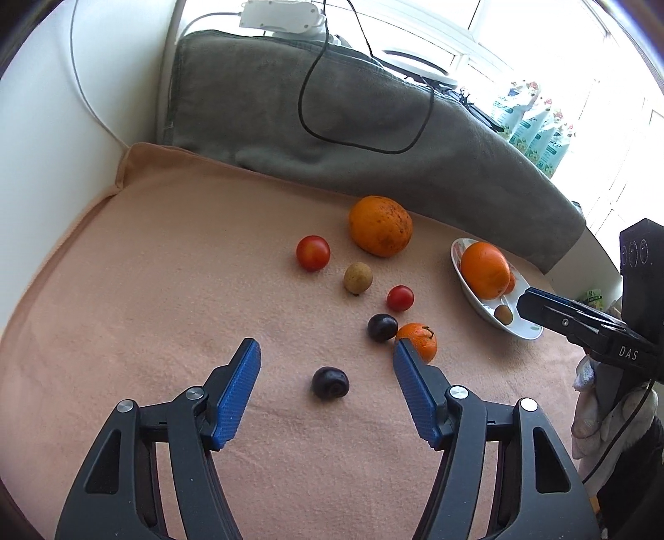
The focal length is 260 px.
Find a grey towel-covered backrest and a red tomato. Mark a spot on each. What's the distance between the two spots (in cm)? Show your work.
Grey towel-covered backrest: at (233, 87), depth ≈ 23.4 cm
Red tomato: at (312, 252), depth ≈ 22.5 cm
Difference across the image ≈ 23.5 cm
Depth difference = 23.4 - 22.5 = 0.9 cm
Straight-line distance = √(difference across the image² + depth difference²) = √(23.5² + 0.9²) = 23.5 cm
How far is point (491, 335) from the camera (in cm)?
25.1
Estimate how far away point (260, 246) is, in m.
0.236
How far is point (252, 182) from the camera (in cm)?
30.6
